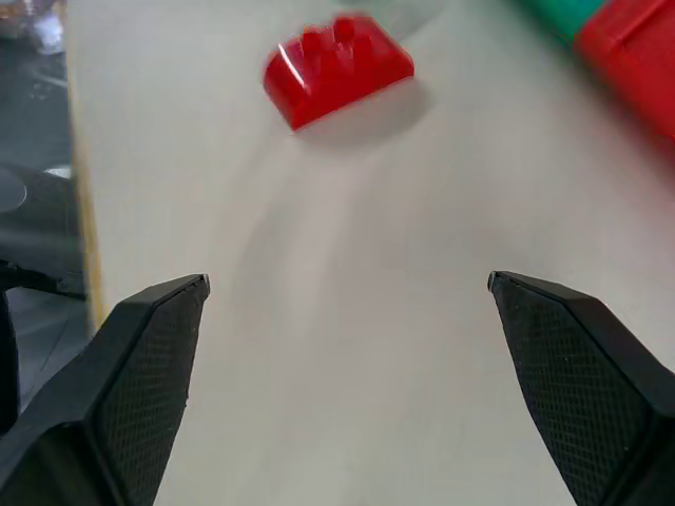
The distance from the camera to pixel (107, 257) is 6.3 inches.
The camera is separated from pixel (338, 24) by 6.9 inches.
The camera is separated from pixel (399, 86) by 7.3 inches.
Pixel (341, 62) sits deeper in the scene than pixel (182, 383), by 3.5 inches.
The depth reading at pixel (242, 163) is 6.9 inches.
